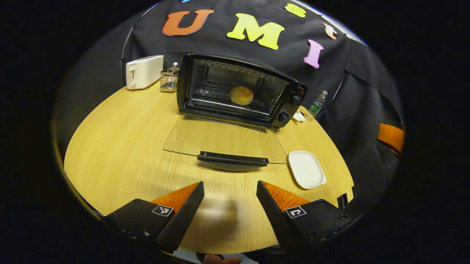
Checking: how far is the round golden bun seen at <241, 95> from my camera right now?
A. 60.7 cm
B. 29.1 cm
B.
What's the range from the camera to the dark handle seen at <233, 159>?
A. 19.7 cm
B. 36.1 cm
A.
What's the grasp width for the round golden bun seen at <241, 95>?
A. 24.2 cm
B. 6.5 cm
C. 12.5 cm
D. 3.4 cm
B.
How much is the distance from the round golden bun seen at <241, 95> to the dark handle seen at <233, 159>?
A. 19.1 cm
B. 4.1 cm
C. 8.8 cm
A.
